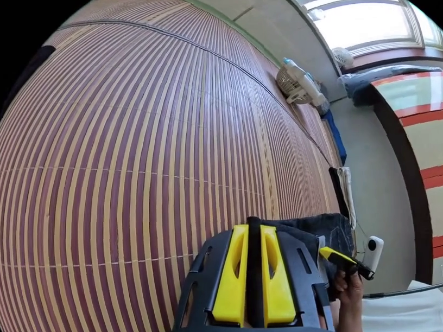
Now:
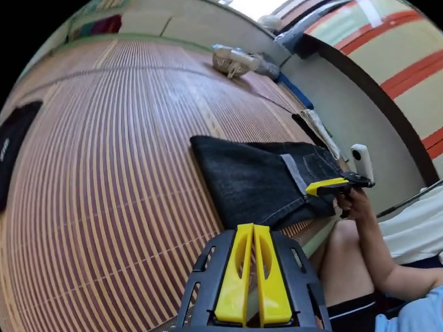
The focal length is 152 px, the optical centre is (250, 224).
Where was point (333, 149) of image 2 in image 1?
[352, 217]
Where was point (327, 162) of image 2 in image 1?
[345, 236]
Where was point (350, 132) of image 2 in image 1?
[370, 197]
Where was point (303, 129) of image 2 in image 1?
[334, 187]
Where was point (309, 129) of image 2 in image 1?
[340, 190]
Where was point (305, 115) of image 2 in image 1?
[342, 174]
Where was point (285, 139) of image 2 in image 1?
[321, 208]
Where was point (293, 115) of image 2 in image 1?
[330, 169]
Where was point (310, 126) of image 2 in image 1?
[342, 187]
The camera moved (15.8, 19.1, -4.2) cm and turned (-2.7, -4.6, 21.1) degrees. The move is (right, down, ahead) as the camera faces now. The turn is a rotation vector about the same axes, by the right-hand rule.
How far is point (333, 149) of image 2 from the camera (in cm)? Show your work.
Match in image 1: (352, 217)
Lens distortion: too large to triangulate
Depth by eye ≈ 98.5 cm
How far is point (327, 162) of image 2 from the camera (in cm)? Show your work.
Match in image 1: (345, 236)
Lens distortion: too large to triangulate
Depth by eye ≈ 84.0 cm
